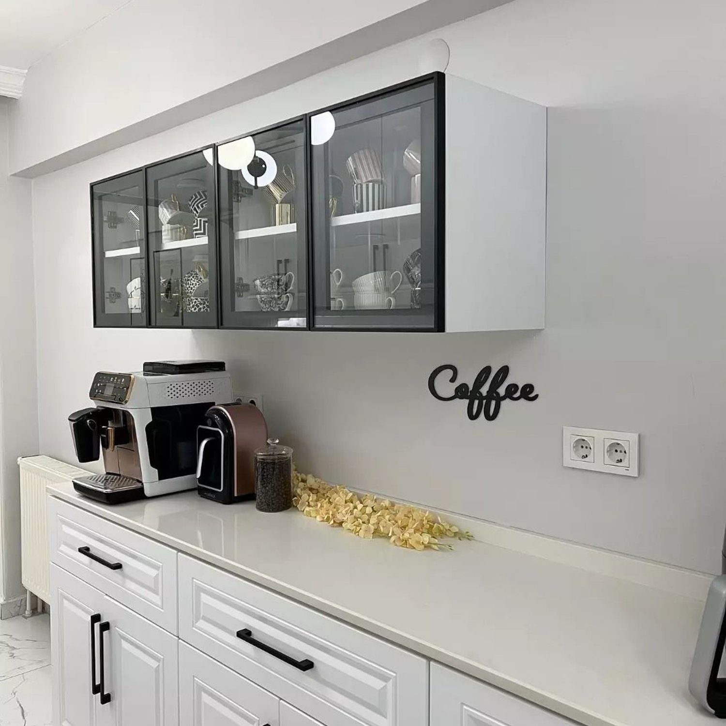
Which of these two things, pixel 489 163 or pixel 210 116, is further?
pixel 210 116

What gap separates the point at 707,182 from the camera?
4.72ft

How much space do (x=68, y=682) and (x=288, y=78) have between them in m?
2.13

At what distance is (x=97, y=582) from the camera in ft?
7.22

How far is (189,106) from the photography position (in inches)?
101

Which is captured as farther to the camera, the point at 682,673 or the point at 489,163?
the point at 489,163

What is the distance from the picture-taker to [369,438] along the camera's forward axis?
2186 millimetres

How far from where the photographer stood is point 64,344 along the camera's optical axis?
11.9 ft

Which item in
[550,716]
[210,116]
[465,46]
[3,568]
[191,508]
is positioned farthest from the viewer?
[3,568]

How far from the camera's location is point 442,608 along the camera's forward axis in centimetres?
140

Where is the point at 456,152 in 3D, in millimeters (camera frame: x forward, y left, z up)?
(1449, -193, 432)

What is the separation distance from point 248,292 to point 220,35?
0.99 metres

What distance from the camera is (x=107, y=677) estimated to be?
2182 mm

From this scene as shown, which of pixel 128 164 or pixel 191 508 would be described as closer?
pixel 191 508

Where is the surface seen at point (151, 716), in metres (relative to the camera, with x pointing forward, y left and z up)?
(1.98, 0.59, -0.99)

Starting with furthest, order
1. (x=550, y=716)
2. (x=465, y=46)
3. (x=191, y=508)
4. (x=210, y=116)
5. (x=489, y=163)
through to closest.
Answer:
1. (x=210, y=116)
2. (x=191, y=508)
3. (x=465, y=46)
4. (x=489, y=163)
5. (x=550, y=716)

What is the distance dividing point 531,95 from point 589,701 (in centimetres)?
134

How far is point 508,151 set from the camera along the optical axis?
1586 millimetres

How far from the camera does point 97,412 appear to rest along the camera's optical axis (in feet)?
7.98

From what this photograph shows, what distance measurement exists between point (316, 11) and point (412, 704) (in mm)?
1791

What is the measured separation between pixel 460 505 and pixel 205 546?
69 centimetres

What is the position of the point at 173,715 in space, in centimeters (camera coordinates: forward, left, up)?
(189, 51, -94)

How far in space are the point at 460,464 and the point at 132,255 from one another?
1.35 meters
